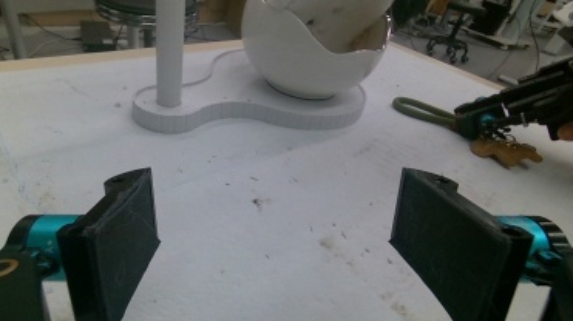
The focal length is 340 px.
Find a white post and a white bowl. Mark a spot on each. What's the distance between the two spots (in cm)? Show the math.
White post: pixel (172, 68), depth ≈ 25.9 cm
White bowl: pixel (312, 73), depth ≈ 28.6 cm
Gap in the image plane ≈ 11.4 cm
Depth gap = 28.6 - 25.9 = 2.7 cm
Total distance = sqrt(gap in the image plane^2 + depth gap^2) = sqrt(11.4^2 + 2.7^2) = 11.7 cm
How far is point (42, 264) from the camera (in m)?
0.072
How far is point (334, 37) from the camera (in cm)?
32.7
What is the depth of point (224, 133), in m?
0.284
